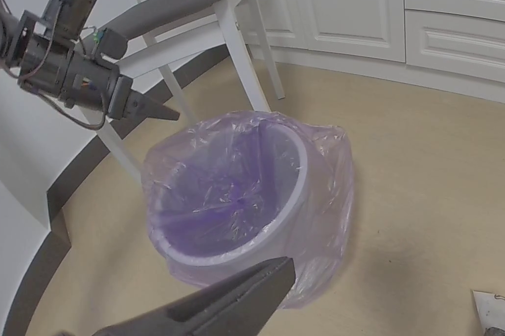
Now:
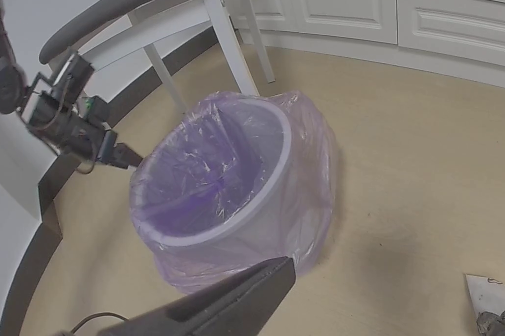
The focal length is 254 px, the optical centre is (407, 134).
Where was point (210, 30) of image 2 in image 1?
[222, 46]
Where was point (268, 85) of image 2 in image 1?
[279, 101]
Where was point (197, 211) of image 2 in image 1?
[213, 228]
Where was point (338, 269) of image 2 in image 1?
[349, 285]
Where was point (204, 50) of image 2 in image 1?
[215, 63]
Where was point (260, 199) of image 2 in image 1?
[278, 221]
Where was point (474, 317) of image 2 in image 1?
[481, 332]
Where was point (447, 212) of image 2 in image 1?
[455, 229]
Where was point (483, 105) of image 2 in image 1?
[490, 122]
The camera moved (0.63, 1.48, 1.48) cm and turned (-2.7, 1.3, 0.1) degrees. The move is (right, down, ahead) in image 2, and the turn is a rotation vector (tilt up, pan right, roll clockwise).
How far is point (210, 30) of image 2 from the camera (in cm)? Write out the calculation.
Same point in image 1: (222, 46)
Lens distortion: too large to triangulate
Estimated depth ≈ 100.5 cm
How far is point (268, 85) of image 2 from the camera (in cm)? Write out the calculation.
Same point in image 1: (279, 101)
Lens distortion: too large to triangulate
Estimated depth ≈ 78.3 cm
